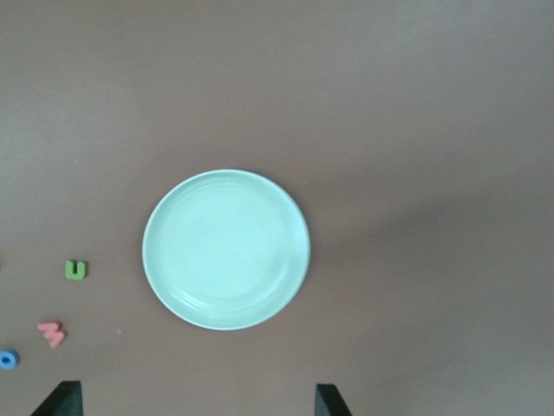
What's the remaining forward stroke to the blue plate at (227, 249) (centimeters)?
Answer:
33.4 cm
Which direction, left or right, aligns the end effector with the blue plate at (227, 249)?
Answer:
Right
